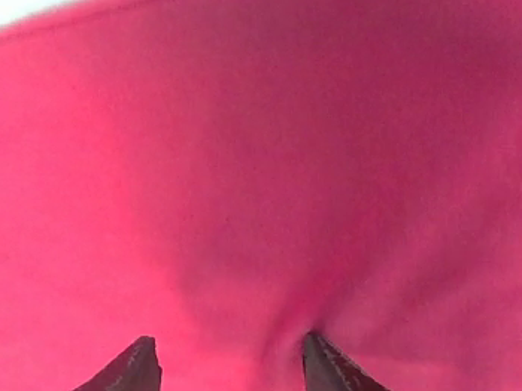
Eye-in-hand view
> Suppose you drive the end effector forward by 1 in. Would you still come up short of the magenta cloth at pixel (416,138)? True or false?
false
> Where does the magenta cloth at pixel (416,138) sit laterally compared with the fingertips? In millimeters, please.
38 mm right
